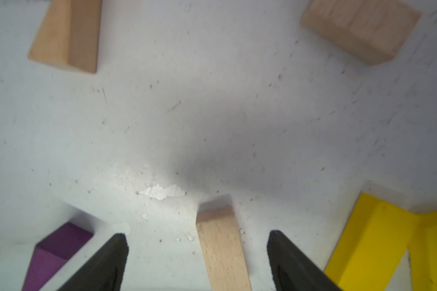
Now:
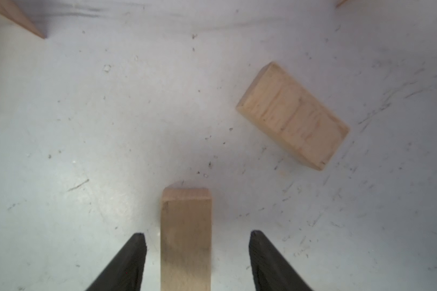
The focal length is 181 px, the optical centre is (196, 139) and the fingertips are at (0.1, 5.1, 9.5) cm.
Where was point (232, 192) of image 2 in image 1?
[302, 99]
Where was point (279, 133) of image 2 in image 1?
[347, 29]
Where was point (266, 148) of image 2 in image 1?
[332, 55]
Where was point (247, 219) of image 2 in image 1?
[319, 123]
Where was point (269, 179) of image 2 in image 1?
[337, 83]
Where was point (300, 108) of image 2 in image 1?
[366, 1]
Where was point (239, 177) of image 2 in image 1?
[307, 84]
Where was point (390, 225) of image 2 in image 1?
out of view
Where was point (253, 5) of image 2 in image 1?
out of view
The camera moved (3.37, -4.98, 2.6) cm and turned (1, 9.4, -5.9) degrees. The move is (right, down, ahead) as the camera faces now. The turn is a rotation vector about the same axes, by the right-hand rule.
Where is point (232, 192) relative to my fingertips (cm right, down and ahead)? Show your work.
In image 1: (302, 99)
Lens distortion: small, but non-square pixels can throw off triangulation
Depth by eye ≈ 11.7 cm
Right of the camera ≈ 2.3 cm
Down from the camera ≈ 3.2 cm
From the fingertips = (right, down, depth) − fingertips = (2.3, 3.2, 11.7) − (0.1, 5.1, 9.5) = (2.2, -1.9, 2.2) cm
Is that point where the fingertips would close? no
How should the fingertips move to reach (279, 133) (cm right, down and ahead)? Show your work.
In image 1: (347, 29)
Lens distortion: small, but non-square pixels can throw off triangulation
Depth by eye ≈ 10.1 cm
Right of the camera = (x − centre x) × depth ÷ focal length = (279 − 196) × 10.1 ÷ 181 = 4.6 cm
Down from the camera = (y − centre y) × depth ÷ focal length = (133 − 139) × 10.1 ÷ 181 = -0.3 cm
From the fingertips = (right, down, depth) − fingertips = (4.6, -0.3, 10.1) − (0.1, 5.1, 9.5) = (4.5, -5.4, 0.6) cm
Is that point where the fingertips would close? no
